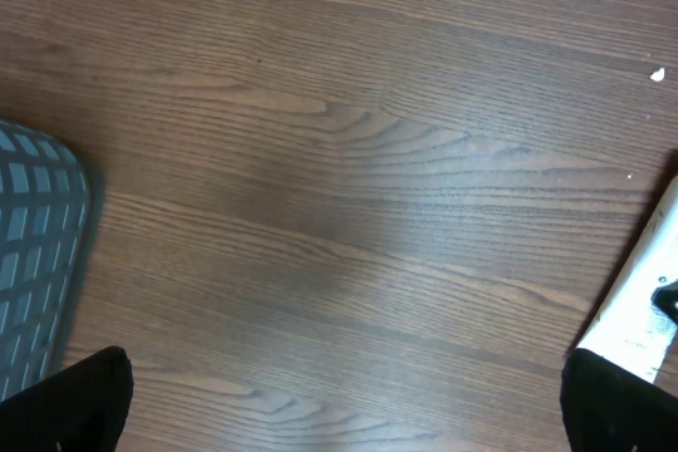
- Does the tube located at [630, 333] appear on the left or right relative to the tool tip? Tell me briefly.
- Looks like right.
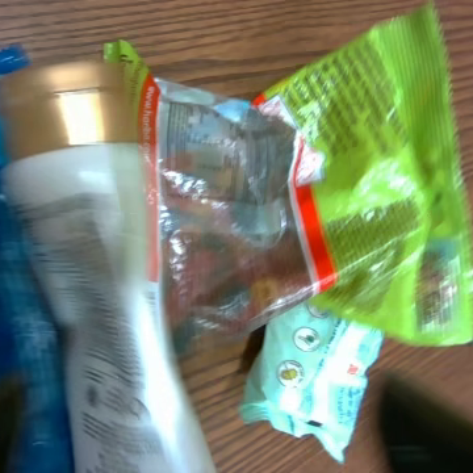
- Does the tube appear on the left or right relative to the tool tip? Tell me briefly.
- Looks like left.
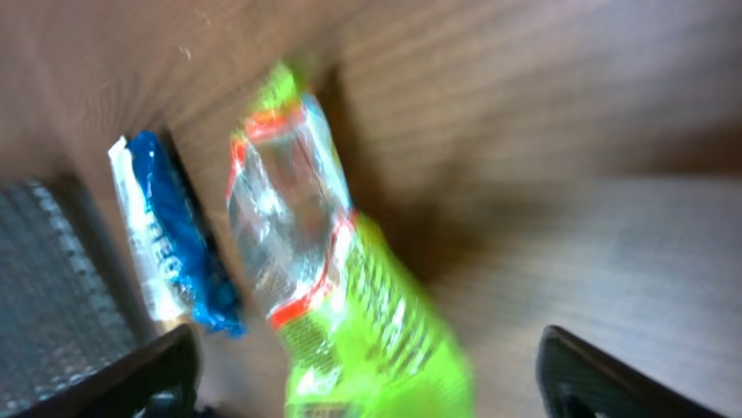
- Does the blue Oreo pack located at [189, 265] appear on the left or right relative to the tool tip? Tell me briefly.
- Looks like left.
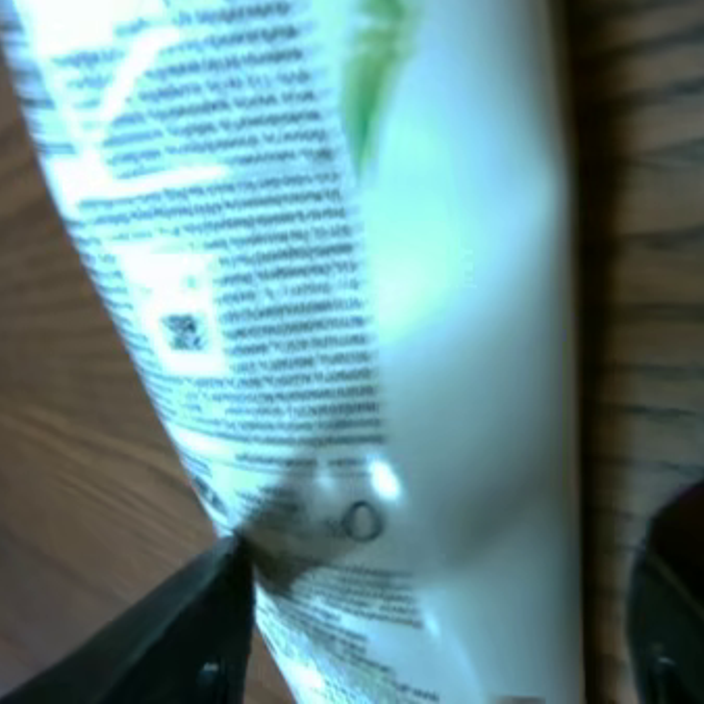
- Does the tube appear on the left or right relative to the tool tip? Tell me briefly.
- Looks like left.
